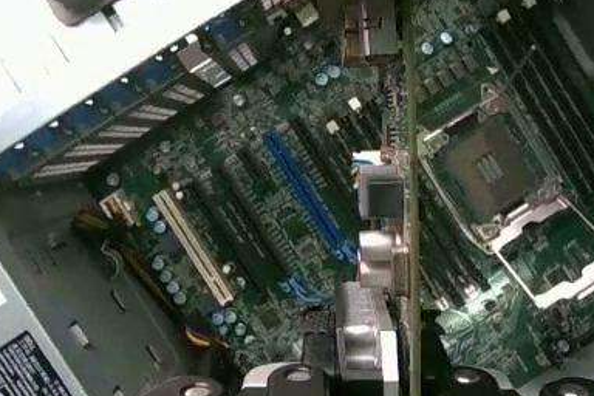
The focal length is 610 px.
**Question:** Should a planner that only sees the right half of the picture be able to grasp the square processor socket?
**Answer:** Yes.

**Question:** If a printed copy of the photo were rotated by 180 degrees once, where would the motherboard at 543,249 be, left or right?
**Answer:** Left.

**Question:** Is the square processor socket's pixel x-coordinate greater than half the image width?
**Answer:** Yes.

